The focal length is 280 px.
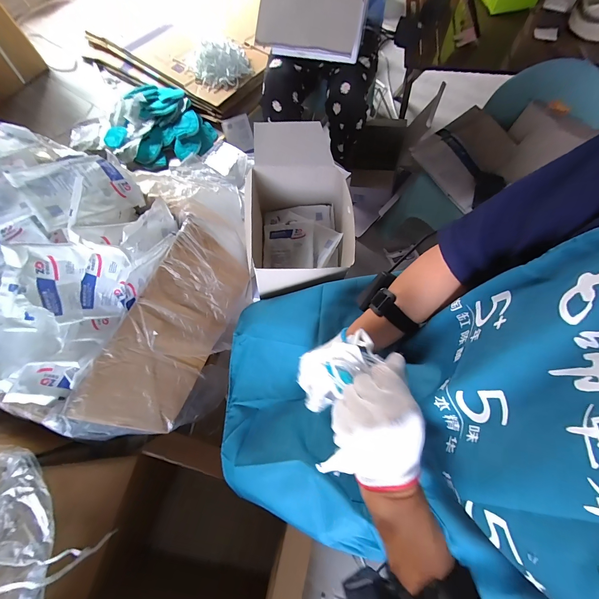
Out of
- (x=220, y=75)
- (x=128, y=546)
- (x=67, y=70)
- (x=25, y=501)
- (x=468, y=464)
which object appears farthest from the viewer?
(x=67, y=70)

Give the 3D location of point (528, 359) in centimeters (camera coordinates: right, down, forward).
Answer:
(18.0, 4.7, 21.7)

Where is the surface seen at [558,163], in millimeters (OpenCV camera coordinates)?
(220, -116, 235)

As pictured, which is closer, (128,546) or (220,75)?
(128,546)

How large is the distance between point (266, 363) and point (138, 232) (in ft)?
1.076

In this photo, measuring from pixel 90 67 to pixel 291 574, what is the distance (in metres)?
2.269

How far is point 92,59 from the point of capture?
4.711 ft

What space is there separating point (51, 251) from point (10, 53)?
1.720 meters

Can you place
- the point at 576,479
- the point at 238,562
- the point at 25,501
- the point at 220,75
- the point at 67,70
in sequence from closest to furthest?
the point at 576,479 < the point at 25,501 < the point at 238,562 < the point at 220,75 < the point at 67,70

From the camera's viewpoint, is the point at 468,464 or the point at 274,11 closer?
the point at 468,464

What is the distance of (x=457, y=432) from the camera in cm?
28.0

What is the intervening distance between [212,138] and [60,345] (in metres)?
1.136

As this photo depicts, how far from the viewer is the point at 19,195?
19.11 inches

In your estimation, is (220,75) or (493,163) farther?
(220,75)

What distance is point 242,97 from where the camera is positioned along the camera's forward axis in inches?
48.51

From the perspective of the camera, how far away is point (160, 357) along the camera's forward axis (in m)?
0.535

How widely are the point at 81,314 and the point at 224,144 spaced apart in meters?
1.037

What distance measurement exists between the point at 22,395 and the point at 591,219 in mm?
704

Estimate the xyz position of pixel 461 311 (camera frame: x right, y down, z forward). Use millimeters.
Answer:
(187, 14, 321)

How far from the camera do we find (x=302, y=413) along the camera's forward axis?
505mm

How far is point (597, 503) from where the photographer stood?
15.7 cm

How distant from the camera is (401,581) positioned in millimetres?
228

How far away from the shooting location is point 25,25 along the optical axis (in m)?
1.577
